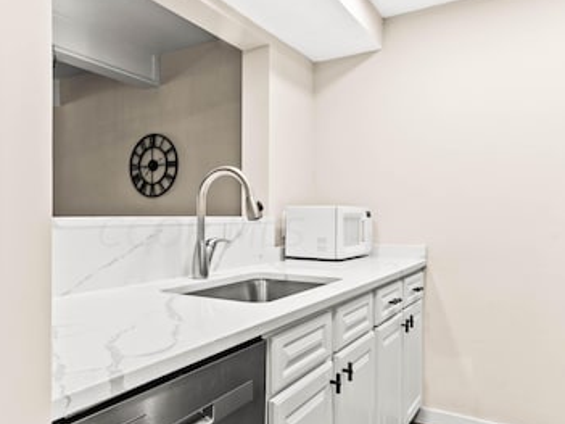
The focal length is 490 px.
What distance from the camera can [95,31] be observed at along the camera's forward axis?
9.77 ft

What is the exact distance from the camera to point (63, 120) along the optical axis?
13.3 ft

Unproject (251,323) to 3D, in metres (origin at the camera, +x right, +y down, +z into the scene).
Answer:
(-0.07, 0.25, 1.09)

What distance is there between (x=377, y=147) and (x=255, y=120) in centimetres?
74

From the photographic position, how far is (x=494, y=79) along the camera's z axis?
107 inches

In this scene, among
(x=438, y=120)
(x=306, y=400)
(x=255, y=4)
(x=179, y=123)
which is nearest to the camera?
(x=306, y=400)

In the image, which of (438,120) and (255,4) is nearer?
(255,4)

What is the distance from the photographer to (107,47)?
305cm

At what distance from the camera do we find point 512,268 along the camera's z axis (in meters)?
2.66

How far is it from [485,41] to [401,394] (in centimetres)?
182

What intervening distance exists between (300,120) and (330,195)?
50cm

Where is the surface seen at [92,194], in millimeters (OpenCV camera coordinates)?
(-1568, -147, 3834)

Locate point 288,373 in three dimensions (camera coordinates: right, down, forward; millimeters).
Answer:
(11, 417, 1268)

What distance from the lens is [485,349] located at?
2.70 meters

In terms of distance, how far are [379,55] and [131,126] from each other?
6.08ft

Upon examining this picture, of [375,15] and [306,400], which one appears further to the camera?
[375,15]

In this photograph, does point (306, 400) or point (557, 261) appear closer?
point (306, 400)

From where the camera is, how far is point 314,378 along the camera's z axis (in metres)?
1.40

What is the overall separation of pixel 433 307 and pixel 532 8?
156 centimetres

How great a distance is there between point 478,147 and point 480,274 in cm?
65

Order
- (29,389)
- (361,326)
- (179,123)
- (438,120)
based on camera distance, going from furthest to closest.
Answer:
(179,123) → (438,120) → (361,326) → (29,389)

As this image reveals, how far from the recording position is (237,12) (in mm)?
2370

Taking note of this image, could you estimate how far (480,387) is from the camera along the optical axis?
8.83 ft
